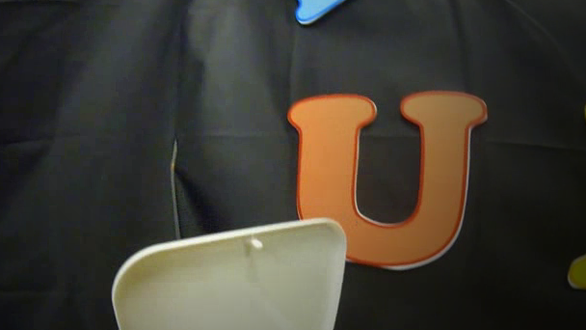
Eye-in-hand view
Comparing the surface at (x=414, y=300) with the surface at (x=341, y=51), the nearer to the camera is the surface at (x=414, y=300).
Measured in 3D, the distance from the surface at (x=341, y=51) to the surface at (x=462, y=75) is 8.0 inches.
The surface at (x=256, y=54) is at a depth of 23.1 inches.
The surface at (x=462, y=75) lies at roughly 15.1 inches from the camera.
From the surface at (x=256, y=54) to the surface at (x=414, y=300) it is 22.7 inches.
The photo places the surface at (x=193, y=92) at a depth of 25.4 inches.
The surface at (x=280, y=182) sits 21.0 inches from the camera.
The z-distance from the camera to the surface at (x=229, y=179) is 22.9 inches.
